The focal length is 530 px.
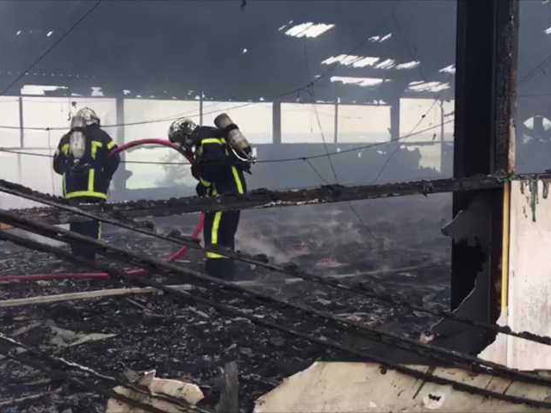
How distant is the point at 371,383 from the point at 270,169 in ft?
72.9

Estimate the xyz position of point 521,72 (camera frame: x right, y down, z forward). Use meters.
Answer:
(9.79, -5.34, 21.25)

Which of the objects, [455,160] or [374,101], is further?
[374,101]

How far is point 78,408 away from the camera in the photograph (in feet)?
9.63

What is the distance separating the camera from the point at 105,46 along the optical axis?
1470 centimetres

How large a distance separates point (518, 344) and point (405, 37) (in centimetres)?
1535

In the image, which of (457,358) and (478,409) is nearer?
(457,358)

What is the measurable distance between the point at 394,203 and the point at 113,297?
13372 mm

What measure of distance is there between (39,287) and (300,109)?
81.4ft

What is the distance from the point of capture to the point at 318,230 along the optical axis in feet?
37.0

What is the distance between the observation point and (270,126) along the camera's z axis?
26958 mm

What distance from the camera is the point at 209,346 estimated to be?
4.02 metres

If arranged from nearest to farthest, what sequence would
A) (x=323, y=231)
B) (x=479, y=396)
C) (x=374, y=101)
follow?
(x=479, y=396)
(x=323, y=231)
(x=374, y=101)

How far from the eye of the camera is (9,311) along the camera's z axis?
4.67 metres

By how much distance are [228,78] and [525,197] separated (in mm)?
17578

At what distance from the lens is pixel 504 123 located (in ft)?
8.75

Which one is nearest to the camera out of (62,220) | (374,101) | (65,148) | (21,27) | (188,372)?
(62,220)

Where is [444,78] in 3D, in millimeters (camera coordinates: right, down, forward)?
(7946, -6014, 24958)

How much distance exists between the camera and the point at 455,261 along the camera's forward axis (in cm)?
295

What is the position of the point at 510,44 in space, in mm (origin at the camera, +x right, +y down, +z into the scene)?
(1170, -808, 2650)

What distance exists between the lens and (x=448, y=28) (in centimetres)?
1586

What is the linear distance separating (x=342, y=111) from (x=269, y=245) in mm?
22765

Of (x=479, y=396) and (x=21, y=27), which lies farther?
(x=21, y=27)
